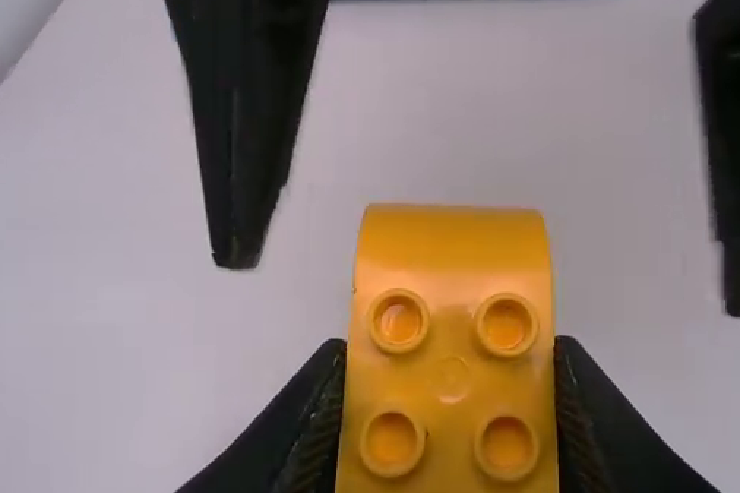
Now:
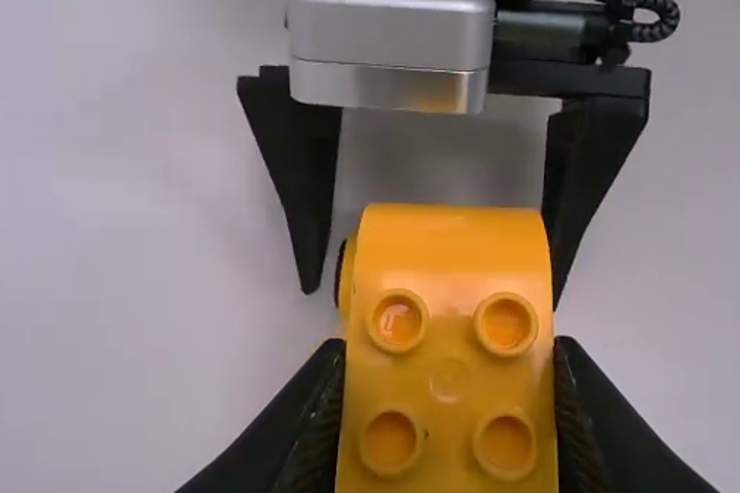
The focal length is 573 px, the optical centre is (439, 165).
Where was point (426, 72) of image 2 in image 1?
moved
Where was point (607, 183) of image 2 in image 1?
hidden
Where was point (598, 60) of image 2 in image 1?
moved
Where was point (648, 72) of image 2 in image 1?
moved
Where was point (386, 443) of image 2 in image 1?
moved
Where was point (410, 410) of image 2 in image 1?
moved
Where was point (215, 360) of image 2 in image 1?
out of view
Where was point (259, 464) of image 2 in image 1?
on the gripper
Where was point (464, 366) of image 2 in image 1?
moved
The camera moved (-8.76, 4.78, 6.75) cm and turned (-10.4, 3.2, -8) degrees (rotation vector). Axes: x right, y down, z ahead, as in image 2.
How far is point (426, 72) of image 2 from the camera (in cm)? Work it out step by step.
Same point in image 1: it moved, so can't triangulate
Depth by eye ≈ 12.5 cm
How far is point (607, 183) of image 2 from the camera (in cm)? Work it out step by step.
Same point in image 1: hidden, so can't triangulate
Depth by eye ≈ 17.7 cm
